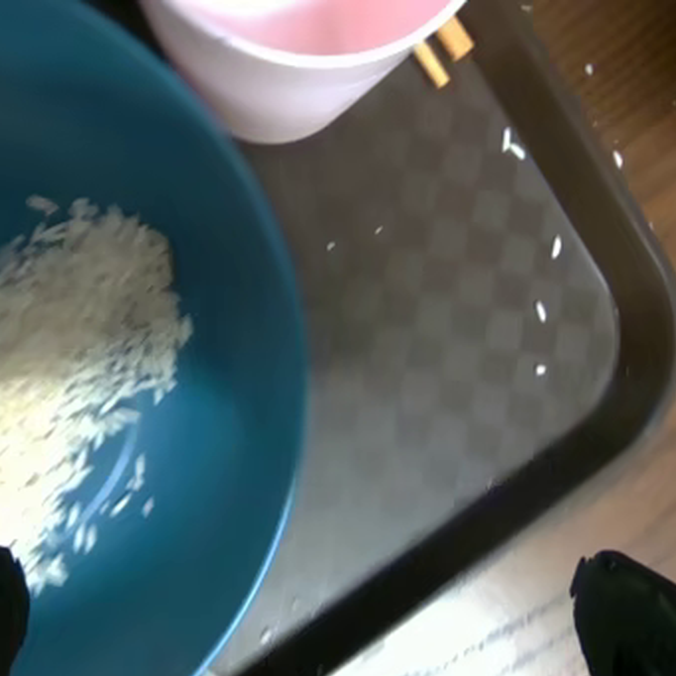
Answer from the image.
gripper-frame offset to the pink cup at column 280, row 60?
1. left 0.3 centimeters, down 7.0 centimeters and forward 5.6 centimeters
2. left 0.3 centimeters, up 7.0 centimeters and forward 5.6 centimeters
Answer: 2. left 0.3 centimeters, up 7.0 centimeters and forward 5.6 centimeters
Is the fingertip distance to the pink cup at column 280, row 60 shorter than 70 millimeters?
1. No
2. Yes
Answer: 1. No
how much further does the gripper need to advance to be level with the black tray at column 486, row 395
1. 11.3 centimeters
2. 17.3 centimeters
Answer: 1. 11.3 centimeters
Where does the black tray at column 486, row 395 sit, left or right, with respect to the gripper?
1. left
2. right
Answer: 2. right
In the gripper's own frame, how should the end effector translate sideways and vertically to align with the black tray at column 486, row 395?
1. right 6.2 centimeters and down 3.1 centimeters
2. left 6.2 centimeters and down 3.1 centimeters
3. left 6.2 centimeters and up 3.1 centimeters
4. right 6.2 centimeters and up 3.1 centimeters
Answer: 1. right 6.2 centimeters and down 3.1 centimeters
